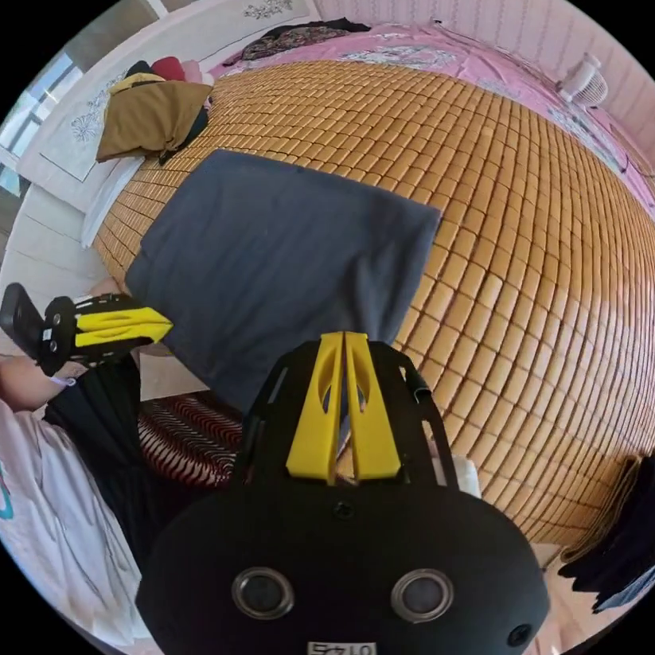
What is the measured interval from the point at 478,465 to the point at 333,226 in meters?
0.33

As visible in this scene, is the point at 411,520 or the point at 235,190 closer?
the point at 411,520

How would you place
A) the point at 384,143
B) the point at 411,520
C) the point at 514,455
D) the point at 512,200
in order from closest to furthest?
the point at 411,520 → the point at 514,455 → the point at 512,200 → the point at 384,143

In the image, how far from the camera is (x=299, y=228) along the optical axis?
271 millimetres

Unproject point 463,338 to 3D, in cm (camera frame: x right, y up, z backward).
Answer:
(14.4, -1.1, -20.9)

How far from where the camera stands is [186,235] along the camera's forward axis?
1.034 ft

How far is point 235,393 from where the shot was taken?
0.26 meters

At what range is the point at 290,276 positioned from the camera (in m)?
0.26

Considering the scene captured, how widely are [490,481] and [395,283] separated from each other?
257 mm

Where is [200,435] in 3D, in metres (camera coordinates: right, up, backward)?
(-0.243, -0.200, -0.354)

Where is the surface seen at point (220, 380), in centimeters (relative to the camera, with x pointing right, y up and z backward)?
(-13.8, -6.7, -26.5)

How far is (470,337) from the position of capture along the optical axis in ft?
0.68

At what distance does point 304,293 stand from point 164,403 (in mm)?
450

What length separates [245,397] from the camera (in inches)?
9.97

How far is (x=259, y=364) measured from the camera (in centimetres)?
25.2

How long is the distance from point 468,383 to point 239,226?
0.36 metres

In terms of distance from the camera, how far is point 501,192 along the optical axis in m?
0.22

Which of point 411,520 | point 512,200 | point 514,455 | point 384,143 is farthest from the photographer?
point 384,143

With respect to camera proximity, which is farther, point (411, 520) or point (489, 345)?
point (489, 345)

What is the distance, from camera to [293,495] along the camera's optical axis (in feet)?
0.15

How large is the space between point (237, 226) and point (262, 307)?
5.40 inches

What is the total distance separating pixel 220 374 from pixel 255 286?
121mm
